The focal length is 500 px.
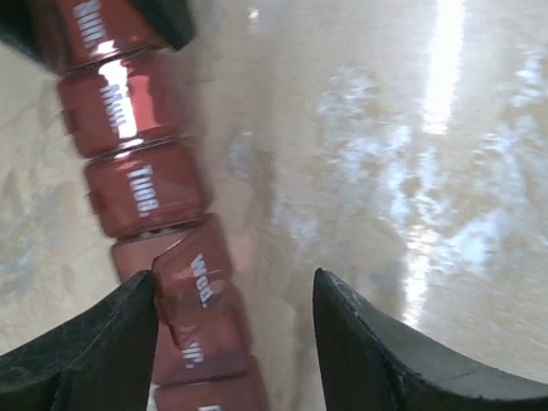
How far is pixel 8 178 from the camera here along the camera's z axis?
232mm

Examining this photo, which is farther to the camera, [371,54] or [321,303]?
[371,54]

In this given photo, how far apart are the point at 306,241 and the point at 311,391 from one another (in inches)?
2.42

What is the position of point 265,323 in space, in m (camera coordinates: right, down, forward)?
(-0.004, 0.050, 0.207)

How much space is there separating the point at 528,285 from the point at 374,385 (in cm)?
13.7

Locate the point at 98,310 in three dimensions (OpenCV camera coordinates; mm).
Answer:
(-38, 23, 103)

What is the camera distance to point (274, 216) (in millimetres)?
210

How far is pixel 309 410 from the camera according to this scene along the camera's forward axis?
20.1 cm

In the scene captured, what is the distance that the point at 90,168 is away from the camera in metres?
0.16

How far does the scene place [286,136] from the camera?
21.2cm

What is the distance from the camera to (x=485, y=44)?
0.665 ft

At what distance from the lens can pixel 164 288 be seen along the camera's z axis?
0.536 feet

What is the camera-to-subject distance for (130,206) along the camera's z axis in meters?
0.16

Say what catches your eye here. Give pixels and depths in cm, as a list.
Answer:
- containers [137,196]: 15.9 cm

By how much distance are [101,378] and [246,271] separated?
13.1 centimetres

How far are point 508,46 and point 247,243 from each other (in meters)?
0.13

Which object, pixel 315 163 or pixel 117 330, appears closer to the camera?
pixel 117 330
